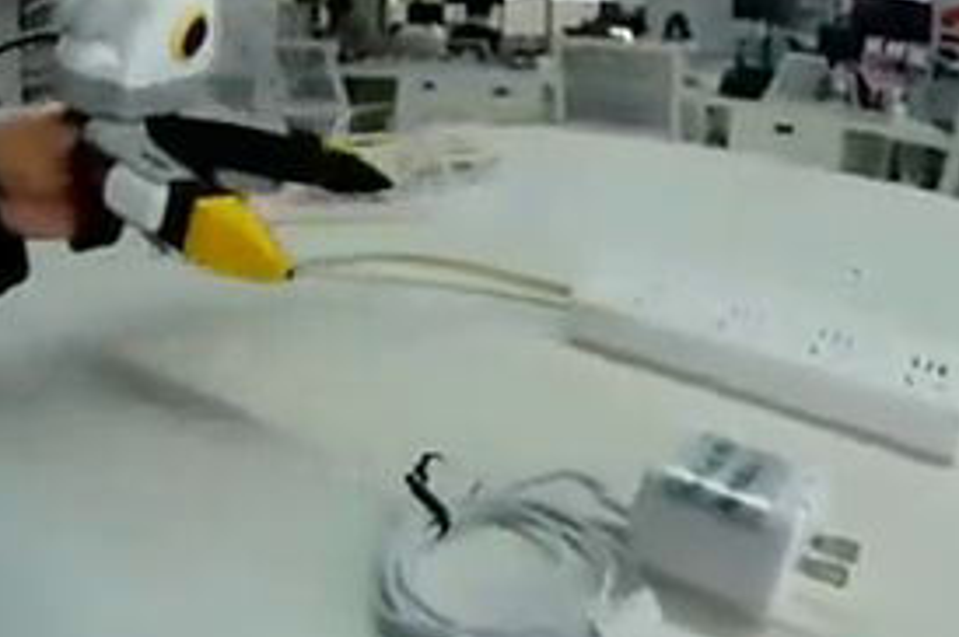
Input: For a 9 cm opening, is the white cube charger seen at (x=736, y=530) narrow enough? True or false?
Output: True
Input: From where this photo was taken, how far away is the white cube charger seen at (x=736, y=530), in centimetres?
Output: About 19.6 cm
